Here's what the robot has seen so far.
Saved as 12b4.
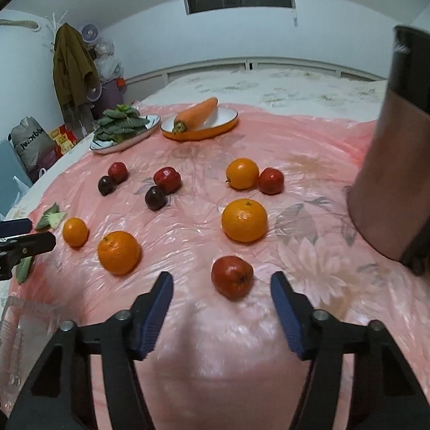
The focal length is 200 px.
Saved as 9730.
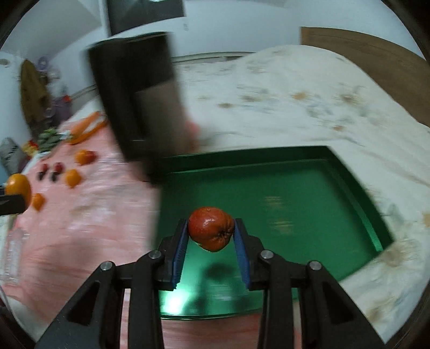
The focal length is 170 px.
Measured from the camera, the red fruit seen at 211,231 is 10 centimetres away.
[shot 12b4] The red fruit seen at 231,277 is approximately 3 centimetres in width.
